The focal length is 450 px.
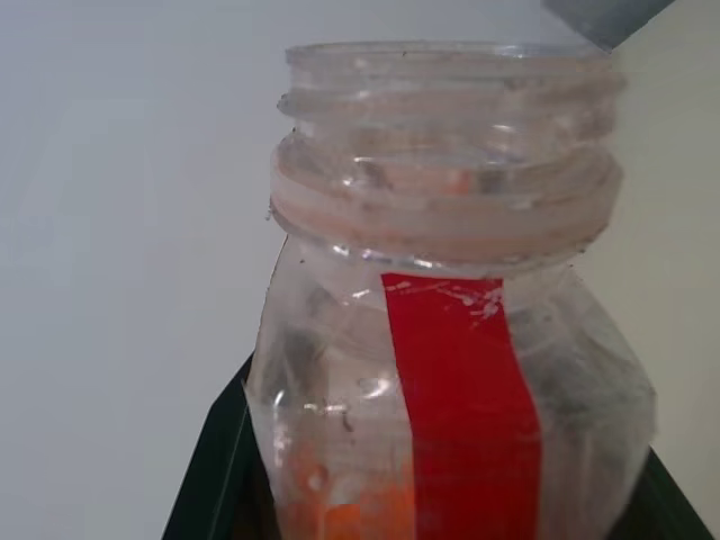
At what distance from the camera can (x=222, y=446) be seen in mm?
65

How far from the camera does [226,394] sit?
7.8 cm

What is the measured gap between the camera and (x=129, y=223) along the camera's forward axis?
46.9 cm

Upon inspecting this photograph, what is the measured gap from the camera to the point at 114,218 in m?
0.464

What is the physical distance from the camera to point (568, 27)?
26.09 inches

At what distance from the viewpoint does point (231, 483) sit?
0.200ft

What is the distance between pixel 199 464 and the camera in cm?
6.4

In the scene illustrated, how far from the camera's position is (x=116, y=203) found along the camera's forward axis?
46.4 cm
